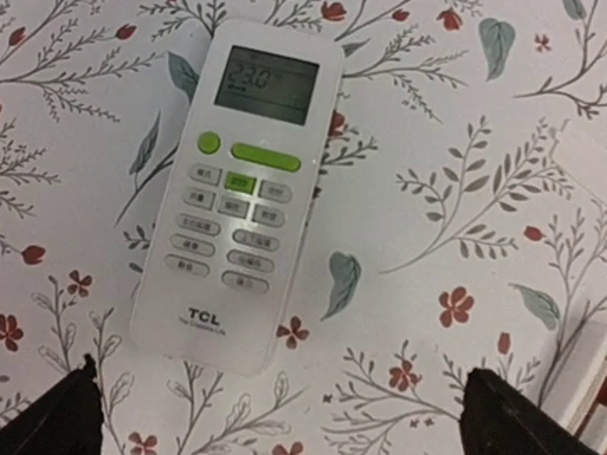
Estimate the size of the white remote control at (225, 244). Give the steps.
Physical size ≈ 13.6 cm
Edge pixels: (195, 361), (282, 29)
Size in pixels = √((282 − 195)² + (361 − 29)²) = 343 px
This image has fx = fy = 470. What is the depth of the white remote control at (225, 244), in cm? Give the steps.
Distance = focal length × physical size ÷ size in pixels = 470 × 13.6 ÷ 343 = 18.6 cm
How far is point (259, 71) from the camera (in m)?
0.187
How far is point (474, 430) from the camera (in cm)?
8.5
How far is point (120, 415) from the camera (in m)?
0.175
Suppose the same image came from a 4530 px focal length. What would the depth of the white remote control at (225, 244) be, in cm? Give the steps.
Distance = focal length × physical size ÷ size in pixels = 4530 × 13.6 ÷ 343 = 179.6 cm
